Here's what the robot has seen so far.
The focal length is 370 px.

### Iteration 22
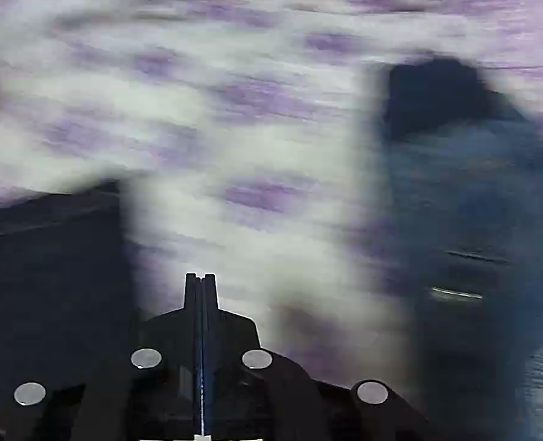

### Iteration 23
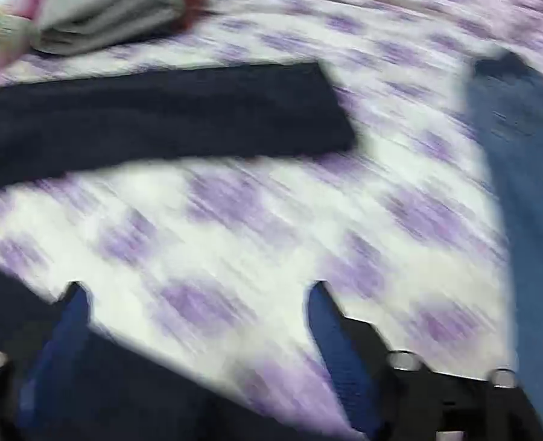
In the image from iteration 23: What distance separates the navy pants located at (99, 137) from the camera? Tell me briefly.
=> Somewhere near 30.9 cm.
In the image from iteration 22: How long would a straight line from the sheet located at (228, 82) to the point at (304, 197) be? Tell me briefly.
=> approx 11.4 cm
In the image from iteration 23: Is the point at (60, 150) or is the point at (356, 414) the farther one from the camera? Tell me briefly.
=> The point at (60, 150) is further away.
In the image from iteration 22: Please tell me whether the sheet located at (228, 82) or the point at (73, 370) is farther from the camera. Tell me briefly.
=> Farther: the sheet located at (228, 82)
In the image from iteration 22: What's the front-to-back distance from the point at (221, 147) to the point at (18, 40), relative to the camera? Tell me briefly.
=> Something like 6.9 cm.
